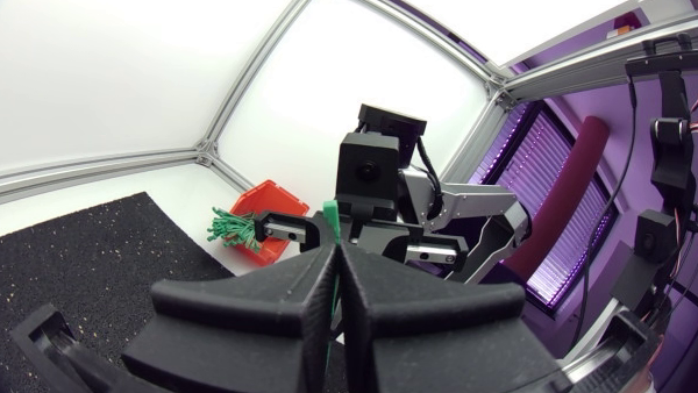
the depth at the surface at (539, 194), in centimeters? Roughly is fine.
237 centimeters
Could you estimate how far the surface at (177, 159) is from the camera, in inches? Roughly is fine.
26 inches
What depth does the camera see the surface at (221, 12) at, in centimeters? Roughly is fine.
47 centimeters
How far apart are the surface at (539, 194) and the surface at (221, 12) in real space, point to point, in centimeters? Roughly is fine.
311 centimeters
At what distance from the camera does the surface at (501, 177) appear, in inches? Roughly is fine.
94 inches
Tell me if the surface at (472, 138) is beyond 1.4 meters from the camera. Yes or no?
no
